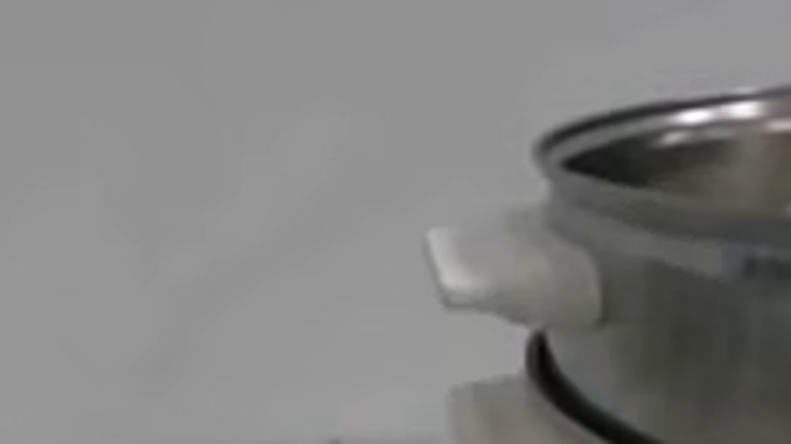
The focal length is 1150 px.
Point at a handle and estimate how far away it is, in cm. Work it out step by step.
Location: (509, 274)
Endpoints: (432, 267), (596, 267)
Span in pixels = 596 − 432 = 164 px
Physical span ≈ 4.8 cm
Distance from the camera = focal length × physical span / span in pixels = 1150 × 4.8 / 164 = 33.7 cm
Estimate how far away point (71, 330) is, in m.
0.68
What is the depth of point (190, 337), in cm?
68.3
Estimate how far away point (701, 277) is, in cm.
28.6
